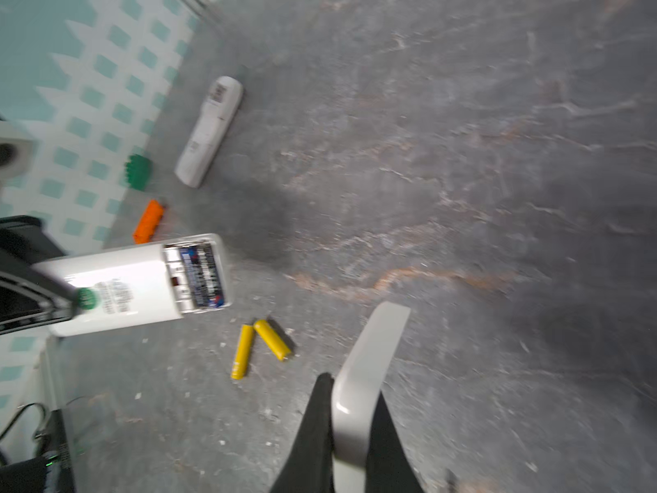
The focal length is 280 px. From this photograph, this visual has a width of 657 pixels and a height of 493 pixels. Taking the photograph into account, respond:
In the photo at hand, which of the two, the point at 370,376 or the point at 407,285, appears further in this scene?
the point at 407,285

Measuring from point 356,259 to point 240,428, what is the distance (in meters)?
0.169

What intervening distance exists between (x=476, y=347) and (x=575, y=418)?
1.84 inches

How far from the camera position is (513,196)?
15.3cm

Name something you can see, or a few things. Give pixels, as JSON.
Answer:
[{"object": "white curved cover", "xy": [365, 362]}]

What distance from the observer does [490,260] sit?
155 mm

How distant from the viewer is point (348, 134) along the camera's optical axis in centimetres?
24.3

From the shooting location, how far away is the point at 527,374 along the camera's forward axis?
134 millimetres

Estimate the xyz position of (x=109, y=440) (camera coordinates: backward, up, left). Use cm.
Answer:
(-37.6, -22.6, 27.0)

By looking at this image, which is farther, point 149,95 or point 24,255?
point 149,95

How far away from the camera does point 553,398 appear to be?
12.7cm

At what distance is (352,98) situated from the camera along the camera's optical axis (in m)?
0.249

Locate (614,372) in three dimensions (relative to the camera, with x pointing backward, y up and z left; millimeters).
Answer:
(-116, -52, -127)

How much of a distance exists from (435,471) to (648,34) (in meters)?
0.245

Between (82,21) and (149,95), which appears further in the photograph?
(149,95)

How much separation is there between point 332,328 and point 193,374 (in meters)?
0.181

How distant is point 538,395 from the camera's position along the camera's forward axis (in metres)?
0.130

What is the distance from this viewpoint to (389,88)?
0.740ft
